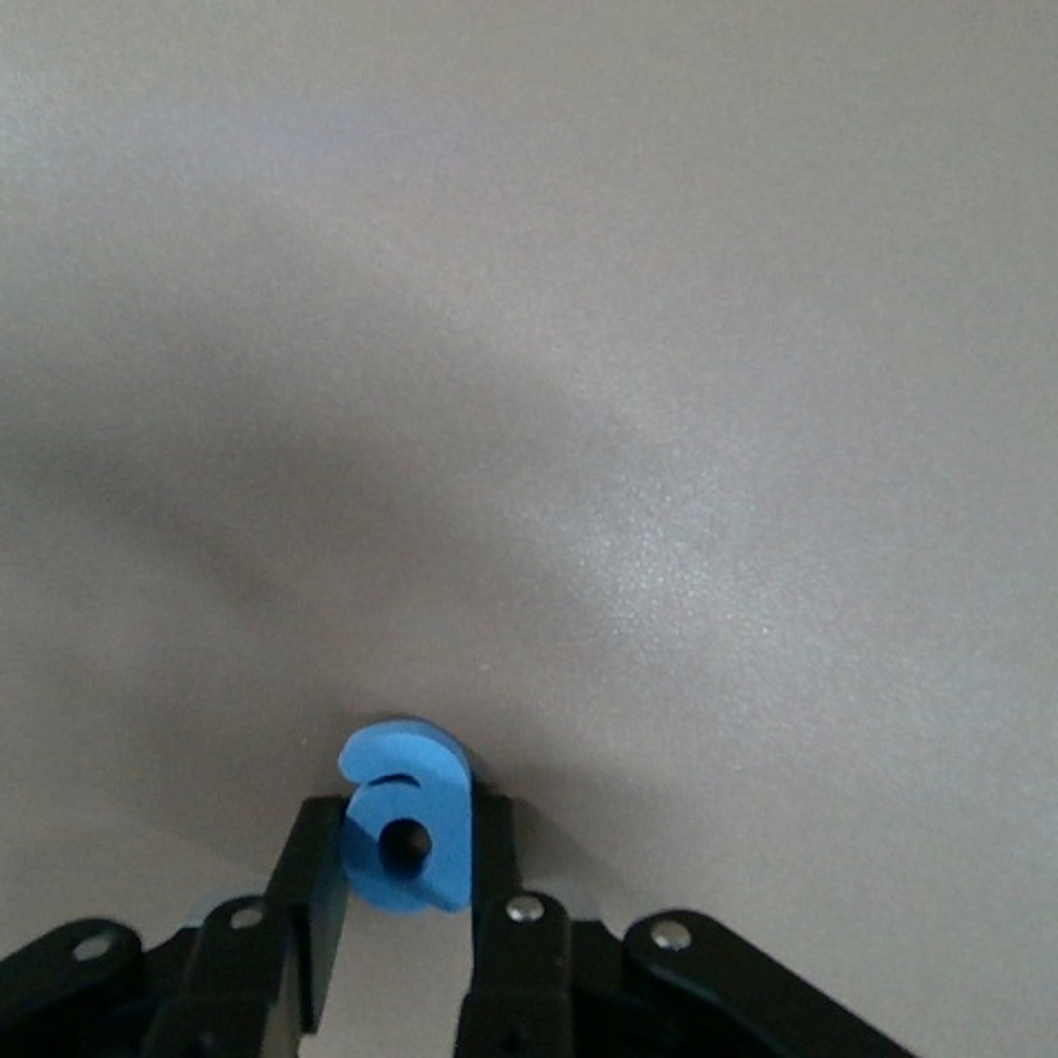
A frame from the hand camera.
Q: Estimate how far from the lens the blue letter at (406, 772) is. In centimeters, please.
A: 14.8 centimeters
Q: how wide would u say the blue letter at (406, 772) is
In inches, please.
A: 0.9 inches
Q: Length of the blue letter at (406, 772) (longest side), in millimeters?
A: 34 millimeters
